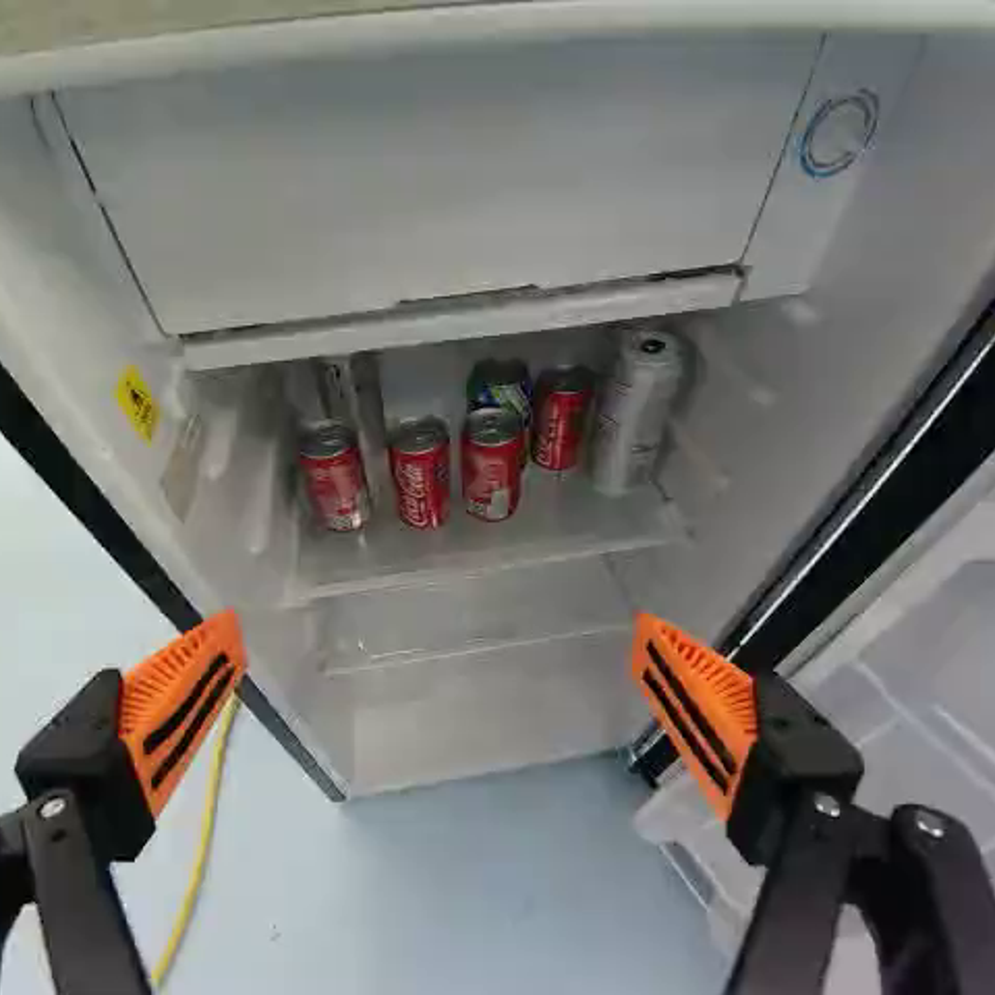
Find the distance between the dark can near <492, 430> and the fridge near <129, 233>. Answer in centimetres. 29.8 cm.
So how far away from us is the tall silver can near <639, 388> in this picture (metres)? 0.422 m.
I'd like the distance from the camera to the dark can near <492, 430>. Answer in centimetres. 44.7 cm.
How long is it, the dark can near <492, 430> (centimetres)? 11.0 cm.
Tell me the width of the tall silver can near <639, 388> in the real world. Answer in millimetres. 64 mm.
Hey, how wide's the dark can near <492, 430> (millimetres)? 55 mm.
